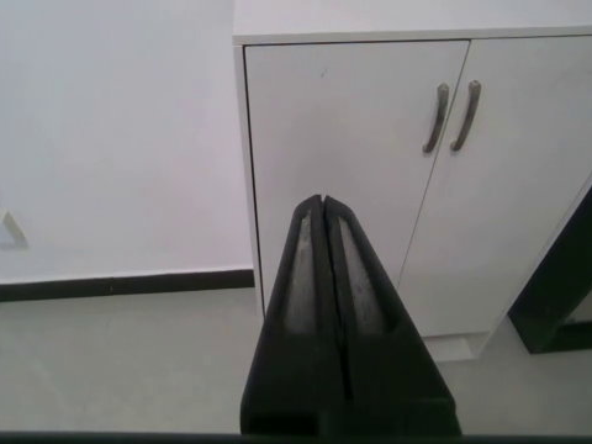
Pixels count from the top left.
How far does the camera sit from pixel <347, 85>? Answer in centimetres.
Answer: 42.5 cm
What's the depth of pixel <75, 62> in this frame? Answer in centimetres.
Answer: 63.4 cm
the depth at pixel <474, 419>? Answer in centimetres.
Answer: 86.2 cm
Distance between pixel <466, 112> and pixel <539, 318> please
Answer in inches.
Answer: 25.3 in
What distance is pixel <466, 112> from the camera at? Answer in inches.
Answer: 18.6 in
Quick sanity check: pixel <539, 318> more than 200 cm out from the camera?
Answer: no
